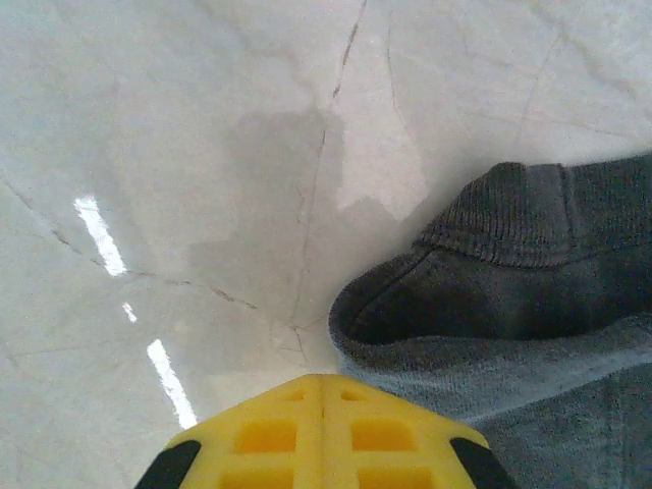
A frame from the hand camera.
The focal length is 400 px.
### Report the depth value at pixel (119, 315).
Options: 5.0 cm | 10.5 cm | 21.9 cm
10.5 cm

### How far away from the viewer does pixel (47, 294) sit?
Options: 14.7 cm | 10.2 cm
10.2 cm

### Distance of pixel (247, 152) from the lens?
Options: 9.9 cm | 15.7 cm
9.9 cm

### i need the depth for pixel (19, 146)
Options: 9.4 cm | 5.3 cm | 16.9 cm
9.4 cm

